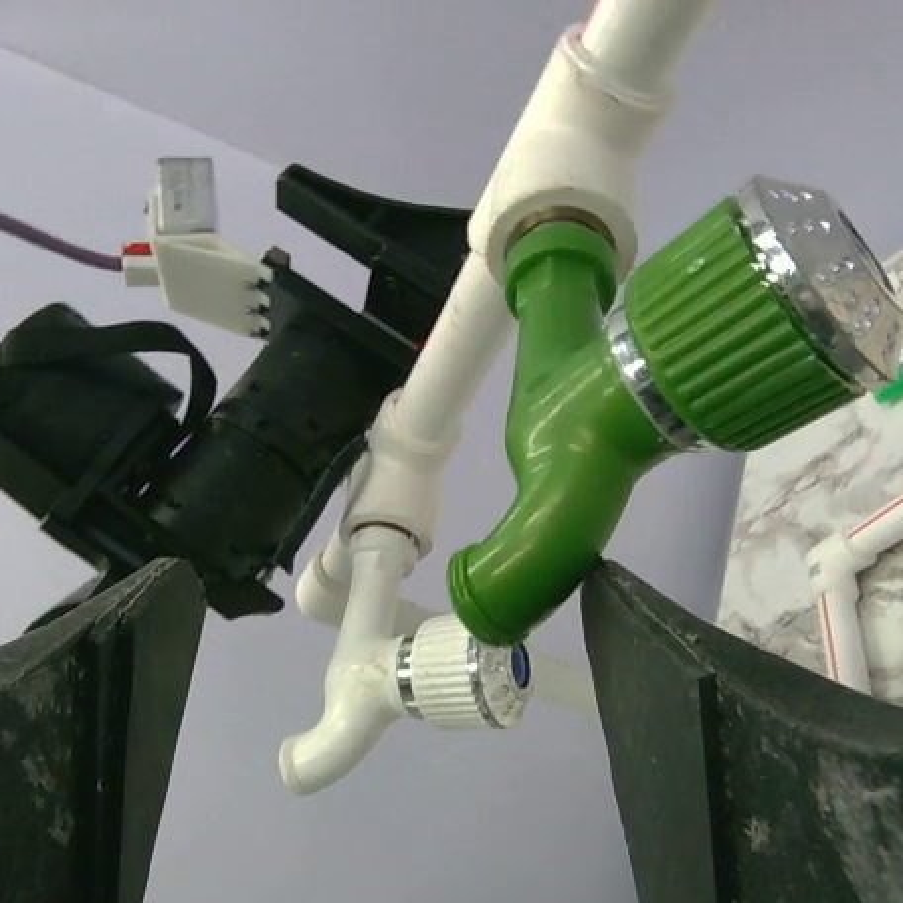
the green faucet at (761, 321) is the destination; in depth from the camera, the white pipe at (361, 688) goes closer
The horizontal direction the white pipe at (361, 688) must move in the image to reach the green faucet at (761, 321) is right.
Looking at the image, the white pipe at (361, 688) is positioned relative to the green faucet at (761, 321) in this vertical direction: down.
